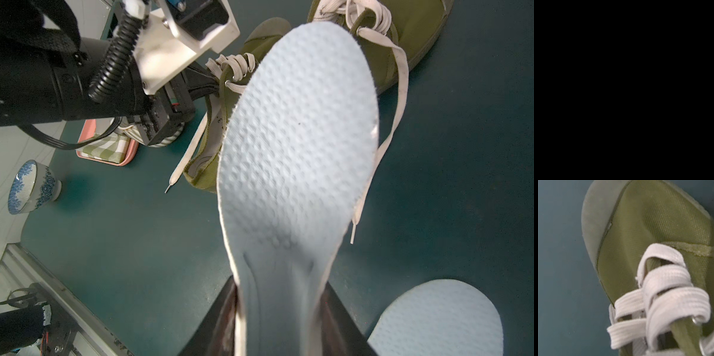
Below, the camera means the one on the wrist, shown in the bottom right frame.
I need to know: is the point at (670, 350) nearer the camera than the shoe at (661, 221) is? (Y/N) Y
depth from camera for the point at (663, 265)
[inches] Its depth is about 3.9 inches.
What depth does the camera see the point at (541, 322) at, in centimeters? It's roughly 27.6 centimeters from the lens.
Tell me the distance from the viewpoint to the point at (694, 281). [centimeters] The point at (694, 281) sits about 9.9 centimeters away.
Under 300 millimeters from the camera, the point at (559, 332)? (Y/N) Y
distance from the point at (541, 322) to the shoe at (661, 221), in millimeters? Just about 217 millimeters.
